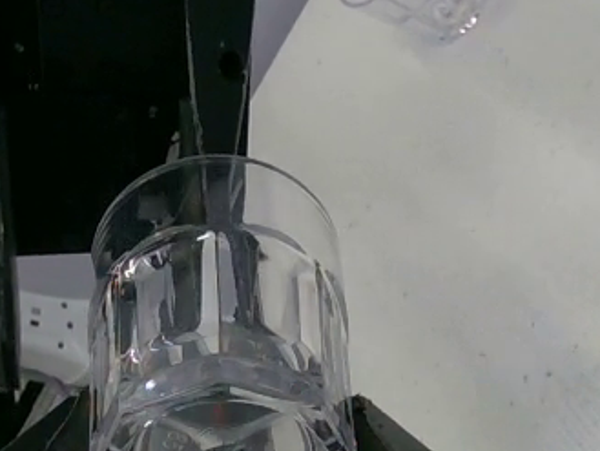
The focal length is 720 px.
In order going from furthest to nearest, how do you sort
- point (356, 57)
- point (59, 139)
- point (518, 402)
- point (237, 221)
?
point (356, 57)
point (518, 402)
point (59, 139)
point (237, 221)

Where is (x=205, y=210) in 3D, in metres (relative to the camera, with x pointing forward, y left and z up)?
(0.143, 0.019, 0.003)

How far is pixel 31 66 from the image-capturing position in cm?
20.9

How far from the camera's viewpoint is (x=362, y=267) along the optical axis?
597 millimetres

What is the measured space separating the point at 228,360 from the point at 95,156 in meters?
0.12

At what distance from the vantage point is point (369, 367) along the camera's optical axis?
1.820 feet

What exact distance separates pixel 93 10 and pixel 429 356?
0.37 meters

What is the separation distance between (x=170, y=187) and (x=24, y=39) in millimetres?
88

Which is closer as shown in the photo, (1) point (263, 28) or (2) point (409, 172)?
(2) point (409, 172)

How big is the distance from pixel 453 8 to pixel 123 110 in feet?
1.33

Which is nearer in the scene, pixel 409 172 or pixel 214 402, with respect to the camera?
pixel 214 402

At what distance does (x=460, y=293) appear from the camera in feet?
1.67

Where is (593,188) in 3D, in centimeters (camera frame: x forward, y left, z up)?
(45.6, -17.7, 2.1)

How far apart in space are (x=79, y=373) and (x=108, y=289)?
464mm

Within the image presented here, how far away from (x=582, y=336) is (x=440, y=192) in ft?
0.54

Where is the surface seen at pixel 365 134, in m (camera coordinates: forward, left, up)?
(0.644, -0.056, 0.078)

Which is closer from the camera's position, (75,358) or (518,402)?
(518,402)

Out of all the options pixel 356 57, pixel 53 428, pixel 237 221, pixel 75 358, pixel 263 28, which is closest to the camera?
pixel 53 428

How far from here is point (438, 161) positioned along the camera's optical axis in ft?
1.85

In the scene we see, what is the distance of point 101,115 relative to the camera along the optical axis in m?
0.22

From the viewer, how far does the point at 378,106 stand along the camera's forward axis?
641 millimetres

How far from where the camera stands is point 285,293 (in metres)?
0.13

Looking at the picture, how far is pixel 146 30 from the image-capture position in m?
0.22
